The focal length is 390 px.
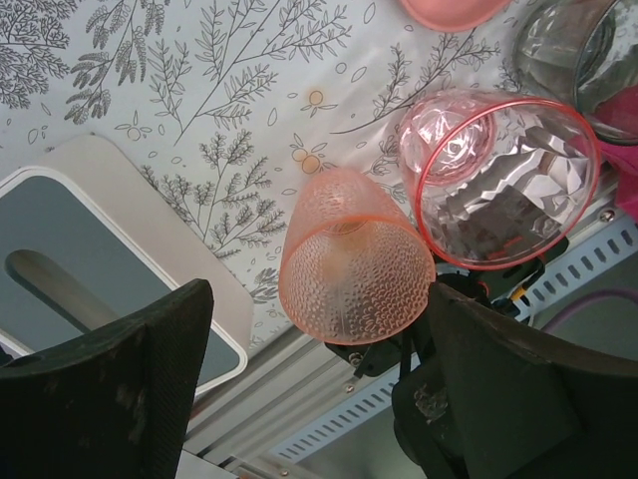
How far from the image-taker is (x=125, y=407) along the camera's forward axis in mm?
84

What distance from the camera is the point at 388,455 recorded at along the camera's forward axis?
1.423 feet

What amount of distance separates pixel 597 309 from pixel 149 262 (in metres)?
0.36

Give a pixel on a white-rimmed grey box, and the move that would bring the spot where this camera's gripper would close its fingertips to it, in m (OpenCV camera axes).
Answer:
[90, 249], offset (-0.128, -0.013, 0.069)

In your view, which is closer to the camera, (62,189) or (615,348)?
(62,189)

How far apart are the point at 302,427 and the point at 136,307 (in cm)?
24.1

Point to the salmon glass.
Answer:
[357, 264]

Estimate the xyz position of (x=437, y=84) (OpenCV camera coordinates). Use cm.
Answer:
(7.4, -9.5, 23.7)

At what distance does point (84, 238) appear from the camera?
21.4 cm

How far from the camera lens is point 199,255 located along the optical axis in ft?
0.90

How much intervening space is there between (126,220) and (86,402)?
6.66 inches

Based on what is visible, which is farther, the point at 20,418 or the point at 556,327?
the point at 556,327

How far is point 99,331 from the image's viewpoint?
94mm

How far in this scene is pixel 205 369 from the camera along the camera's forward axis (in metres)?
0.27

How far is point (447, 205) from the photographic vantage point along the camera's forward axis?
0.899 ft

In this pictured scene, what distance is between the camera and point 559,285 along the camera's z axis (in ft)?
1.05

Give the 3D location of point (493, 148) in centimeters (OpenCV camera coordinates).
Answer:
(11.9, -6.1, 25.8)

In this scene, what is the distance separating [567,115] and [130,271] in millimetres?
237

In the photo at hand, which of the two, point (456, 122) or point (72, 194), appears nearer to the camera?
point (456, 122)
